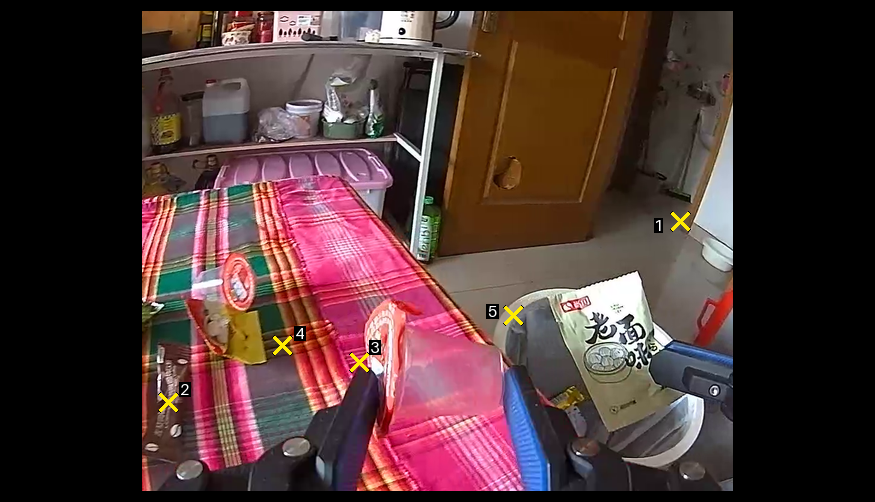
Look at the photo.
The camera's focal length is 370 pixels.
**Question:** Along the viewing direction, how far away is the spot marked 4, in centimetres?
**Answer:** around 23.9 centimeters

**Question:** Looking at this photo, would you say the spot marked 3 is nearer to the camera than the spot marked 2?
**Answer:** no

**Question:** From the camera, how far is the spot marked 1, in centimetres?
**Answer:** around 236.1 centimeters

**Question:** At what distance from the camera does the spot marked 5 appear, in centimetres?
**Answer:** around 37.0 centimeters

